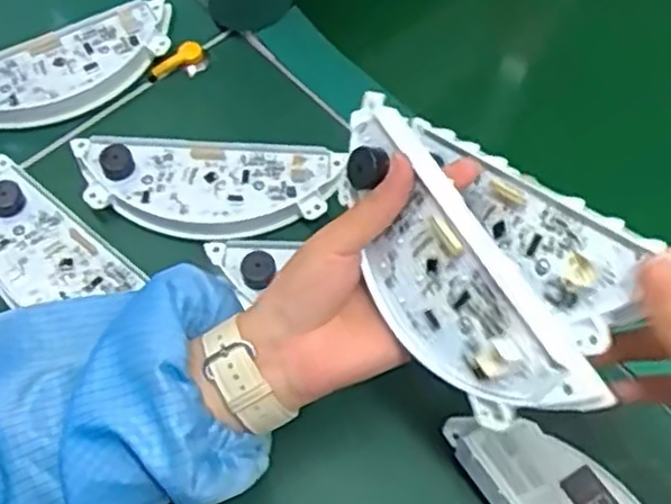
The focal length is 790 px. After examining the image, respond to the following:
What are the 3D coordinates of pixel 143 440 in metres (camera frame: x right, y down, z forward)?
(-0.086, 0.085, 0.352)

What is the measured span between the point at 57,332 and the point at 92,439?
3.36 inches

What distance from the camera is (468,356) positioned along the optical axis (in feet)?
1.121

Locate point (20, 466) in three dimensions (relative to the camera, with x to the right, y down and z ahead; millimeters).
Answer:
(-151, 103, 375)

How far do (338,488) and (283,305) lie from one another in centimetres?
12.2

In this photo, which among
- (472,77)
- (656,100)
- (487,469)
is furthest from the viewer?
(472,77)

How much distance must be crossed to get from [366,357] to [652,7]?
611 mm

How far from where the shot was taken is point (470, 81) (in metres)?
1.097

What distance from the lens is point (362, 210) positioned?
36.7cm

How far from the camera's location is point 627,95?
861 millimetres

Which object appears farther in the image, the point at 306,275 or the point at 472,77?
the point at 472,77

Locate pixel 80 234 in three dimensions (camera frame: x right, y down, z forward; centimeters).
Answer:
(-16.0, -1.1, 49.2)

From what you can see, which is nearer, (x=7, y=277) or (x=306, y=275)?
(x=306, y=275)

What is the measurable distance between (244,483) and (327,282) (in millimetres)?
105

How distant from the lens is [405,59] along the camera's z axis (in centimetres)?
104.0

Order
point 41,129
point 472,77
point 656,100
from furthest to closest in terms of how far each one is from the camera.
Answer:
point 472,77 → point 656,100 → point 41,129

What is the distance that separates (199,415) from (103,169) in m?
0.212

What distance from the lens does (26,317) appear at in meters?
0.431

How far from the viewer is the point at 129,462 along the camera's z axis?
374mm

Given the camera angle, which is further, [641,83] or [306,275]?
[641,83]

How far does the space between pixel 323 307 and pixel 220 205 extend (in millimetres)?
160

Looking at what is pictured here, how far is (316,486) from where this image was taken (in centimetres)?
43.2

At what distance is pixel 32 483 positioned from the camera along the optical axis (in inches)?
14.73
